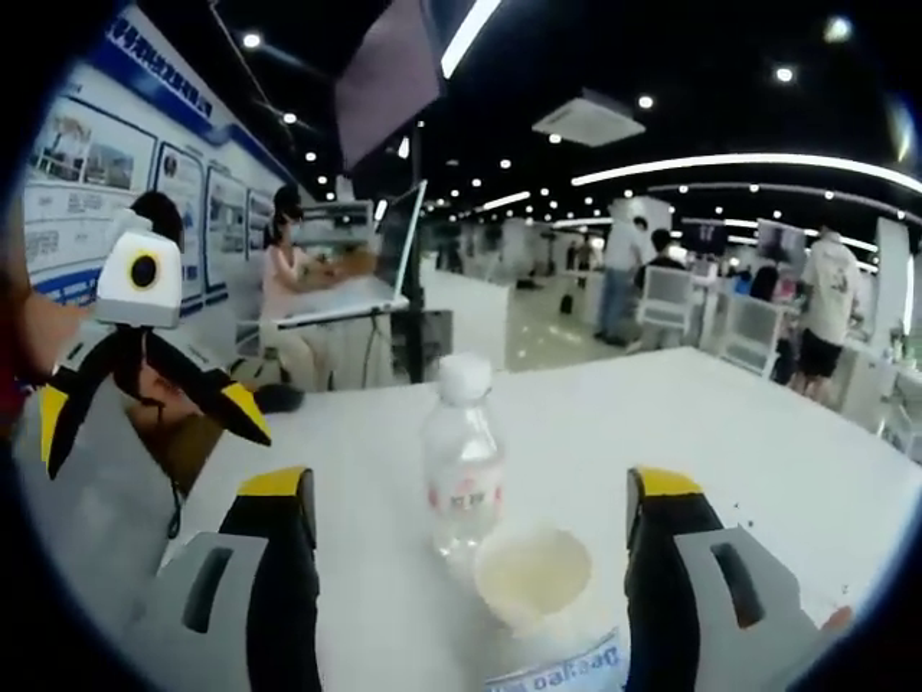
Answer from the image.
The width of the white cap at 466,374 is 3.2cm.
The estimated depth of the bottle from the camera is 16.8cm.
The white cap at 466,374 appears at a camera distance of 17.3cm.
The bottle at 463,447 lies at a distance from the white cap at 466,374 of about 4.3cm.
